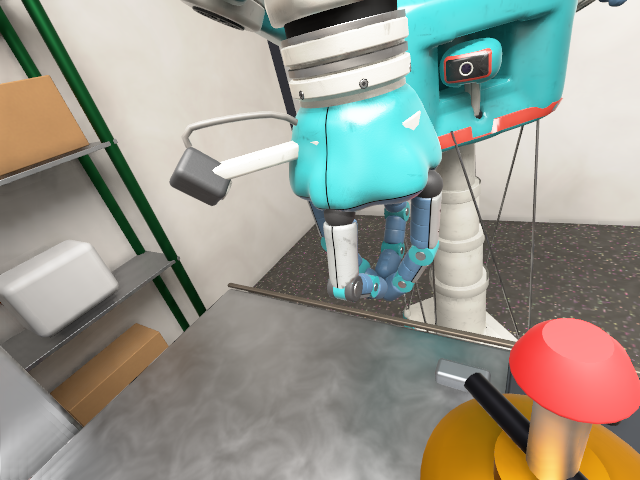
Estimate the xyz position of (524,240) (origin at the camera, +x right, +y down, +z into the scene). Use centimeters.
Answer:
(118.7, 0.3, 192.6)

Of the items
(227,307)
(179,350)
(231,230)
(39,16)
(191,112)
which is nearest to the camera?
(179,350)

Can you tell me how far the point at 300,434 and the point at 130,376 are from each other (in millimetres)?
1177

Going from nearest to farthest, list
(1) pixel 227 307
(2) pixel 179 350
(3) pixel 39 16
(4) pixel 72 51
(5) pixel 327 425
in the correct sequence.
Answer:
(5) pixel 327 425 → (2) pixel 179 350 → (1) pixel 227 307 → (3) pixel 39 16 → (4) pixel 72 51

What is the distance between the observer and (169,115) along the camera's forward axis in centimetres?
159.2

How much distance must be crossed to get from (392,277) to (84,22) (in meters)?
1.66

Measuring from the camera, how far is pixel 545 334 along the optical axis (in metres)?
0.14

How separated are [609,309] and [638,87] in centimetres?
102.2

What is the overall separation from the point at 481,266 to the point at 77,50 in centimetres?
163.0

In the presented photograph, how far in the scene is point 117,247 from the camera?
4.713ft

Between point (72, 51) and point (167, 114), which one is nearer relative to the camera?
point (72, 51)

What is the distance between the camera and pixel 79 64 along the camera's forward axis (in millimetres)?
1268

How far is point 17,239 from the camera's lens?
115.4 cm

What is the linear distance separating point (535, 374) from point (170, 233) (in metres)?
1.72

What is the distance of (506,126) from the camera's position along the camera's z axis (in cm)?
72.3

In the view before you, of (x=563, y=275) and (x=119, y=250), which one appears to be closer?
(x=119, y=250)

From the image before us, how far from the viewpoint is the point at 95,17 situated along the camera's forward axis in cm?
130.1

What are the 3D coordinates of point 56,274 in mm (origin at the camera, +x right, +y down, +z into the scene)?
(-852, 112, 1073)

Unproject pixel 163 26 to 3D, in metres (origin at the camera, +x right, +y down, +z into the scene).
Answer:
(-0.723, -0.986, 1.534)

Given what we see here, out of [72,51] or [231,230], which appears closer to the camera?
[72,51]

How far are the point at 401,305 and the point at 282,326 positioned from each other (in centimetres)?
121.5

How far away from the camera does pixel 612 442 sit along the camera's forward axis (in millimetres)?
220

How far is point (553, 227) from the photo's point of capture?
1965mm
